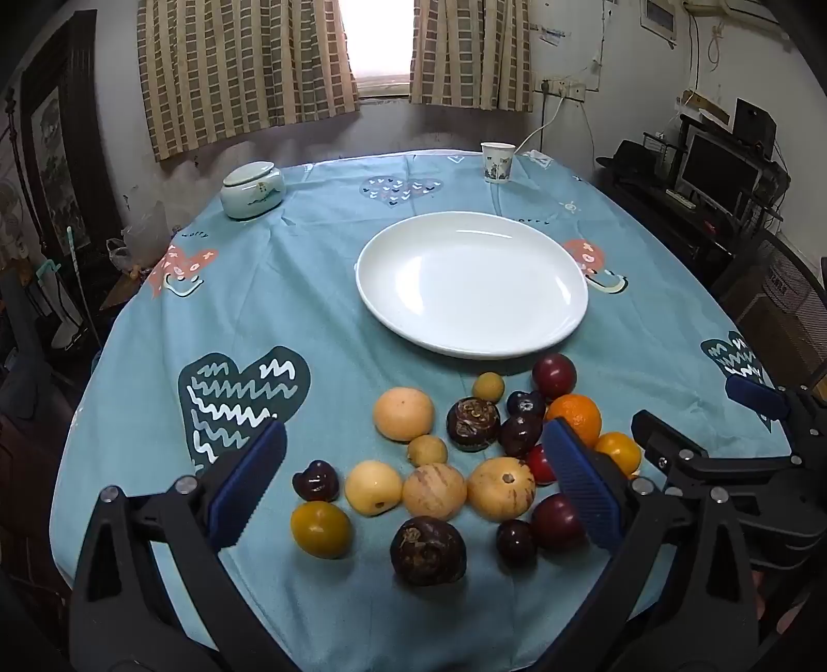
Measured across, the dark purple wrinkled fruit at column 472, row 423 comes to 0.04 meters.
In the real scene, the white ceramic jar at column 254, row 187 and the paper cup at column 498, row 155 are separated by 0.48 meters, point to point.
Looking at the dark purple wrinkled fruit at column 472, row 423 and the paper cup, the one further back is the paper cup.
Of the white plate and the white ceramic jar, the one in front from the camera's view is the white plate.
